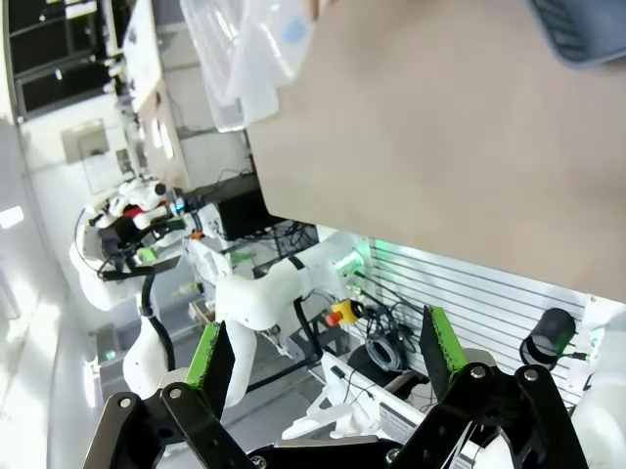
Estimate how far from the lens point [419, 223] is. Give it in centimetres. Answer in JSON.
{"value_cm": 58.8}
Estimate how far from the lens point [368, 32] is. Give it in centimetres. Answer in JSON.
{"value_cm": 50.4}
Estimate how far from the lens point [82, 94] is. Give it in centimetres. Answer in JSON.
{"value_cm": 417.2}
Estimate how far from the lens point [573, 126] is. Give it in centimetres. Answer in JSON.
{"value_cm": 31.3}
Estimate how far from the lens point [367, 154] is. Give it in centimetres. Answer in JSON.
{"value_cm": 63.0}
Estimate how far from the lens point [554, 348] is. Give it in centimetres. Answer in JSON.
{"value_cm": 49.2}
